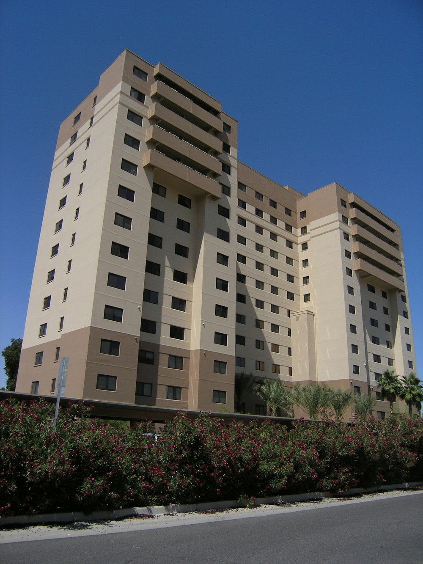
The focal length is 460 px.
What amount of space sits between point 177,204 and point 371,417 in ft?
82.8

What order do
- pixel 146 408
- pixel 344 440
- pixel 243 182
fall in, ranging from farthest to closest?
pixel 243 182
pixel 146 408
pixel 344 440

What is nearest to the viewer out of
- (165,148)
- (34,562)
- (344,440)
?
(34,562)

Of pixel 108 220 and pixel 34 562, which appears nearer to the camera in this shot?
pixel 34 562

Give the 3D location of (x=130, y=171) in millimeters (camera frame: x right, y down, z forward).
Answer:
(-6659, -9088, 37656)

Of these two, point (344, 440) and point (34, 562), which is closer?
point (34, 562)

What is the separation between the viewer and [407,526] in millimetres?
12172

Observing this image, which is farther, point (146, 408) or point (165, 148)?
point (165, 148)

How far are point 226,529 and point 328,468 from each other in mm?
8771

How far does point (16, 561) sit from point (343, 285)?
162 feet

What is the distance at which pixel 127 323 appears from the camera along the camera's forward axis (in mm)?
34000

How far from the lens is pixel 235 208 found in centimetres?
4534

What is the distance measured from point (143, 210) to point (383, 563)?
32306 millimetres

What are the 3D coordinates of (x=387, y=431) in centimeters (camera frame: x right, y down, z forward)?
(925, 787, 2394)

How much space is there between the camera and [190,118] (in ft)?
145

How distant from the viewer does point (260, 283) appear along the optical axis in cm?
5166

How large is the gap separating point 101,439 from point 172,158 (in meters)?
33.8

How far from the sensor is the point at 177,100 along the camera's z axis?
42094 millimetres

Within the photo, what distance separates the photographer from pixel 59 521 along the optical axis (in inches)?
412

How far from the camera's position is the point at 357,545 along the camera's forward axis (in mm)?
9664

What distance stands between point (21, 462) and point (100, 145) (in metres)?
32.6

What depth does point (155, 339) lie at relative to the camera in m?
36.8

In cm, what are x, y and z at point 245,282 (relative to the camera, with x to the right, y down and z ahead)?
(372, 0, 4984)
